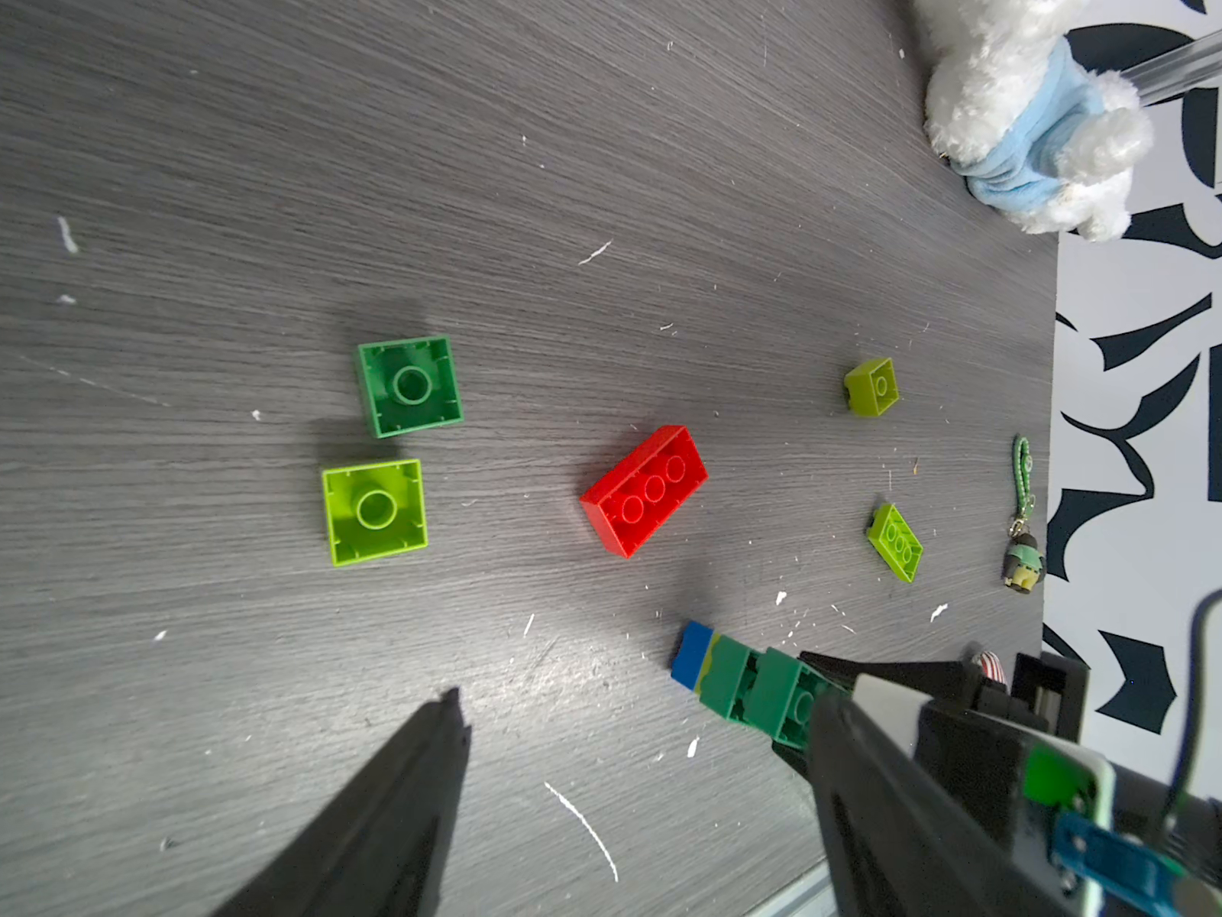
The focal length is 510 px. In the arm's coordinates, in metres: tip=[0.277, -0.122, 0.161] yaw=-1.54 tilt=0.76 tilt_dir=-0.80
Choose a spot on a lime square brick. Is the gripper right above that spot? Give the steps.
Lime square brick: at (372, 494)
Going straight down, the gripper lands at: (424, 575)
Error right in the picture ≈ -0.024 m
Error up in the picture ≈ 0.035 m
Picture right, in the arm's axes = (cos(yaw), sin(yaw)) = (cos(-1.54), sin(-1.54)) = (0.031, -1.000)
Picture up, in the arm's axes = (-sin(yaw), cos(yaw)) = (1.000, 0.031)
Move = error right · picture right + error up · picture up = -0.024 · (0.031, -1.000) + 0.035 · (1.000, 0.031) = (0.034, 0.025) m
New position = tip + move = (0.277, -0.122) + (0.034, 0.025) = (0.311, -0.097) m
Length of the move = √(0.034² + 0.025²) = 0.042 m
Lined up (within 0.02 m)? 0.042 ≥ 0.02, so no
